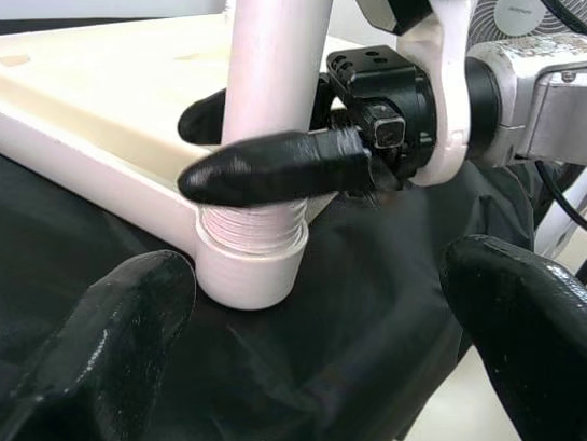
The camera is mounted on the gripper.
Is the corner socket at (247, 262) less than 10 centimetres out from the lens? Answer in JSON.

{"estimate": false}

what is distance of the point at (99, 386) to the camera
(in centimetres) Answer in JSON.

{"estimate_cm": 5.9}

How much distance lies between the corner socket at (247, 262) and the point at (99, 386), point to point? (in centimetres) Answer in JSON.

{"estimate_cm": 12.5}

Which one is closer up, the point at (32, 101) or the point at (234, 174)? Answer in JSON.

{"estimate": "point at (234, 174)"}

What's the camera depth reading for the point at (385, 292)? (in centimetres) Answer in JSON.

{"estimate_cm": 23.1}

Report the depth value at the point at (330, 107). (in centimetres) Answer in JSON.

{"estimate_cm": 20.3}

